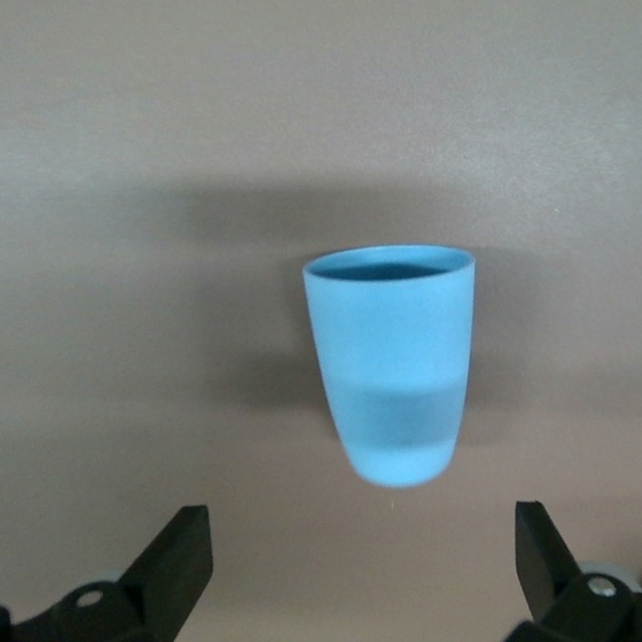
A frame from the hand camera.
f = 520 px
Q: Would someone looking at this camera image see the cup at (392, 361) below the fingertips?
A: no
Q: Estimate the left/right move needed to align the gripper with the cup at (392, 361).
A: right by 0.009 metres
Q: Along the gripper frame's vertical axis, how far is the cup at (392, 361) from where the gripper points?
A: up by 0.037 metres
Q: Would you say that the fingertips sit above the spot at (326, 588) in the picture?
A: yes
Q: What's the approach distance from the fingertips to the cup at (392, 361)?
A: about 0.059 metres
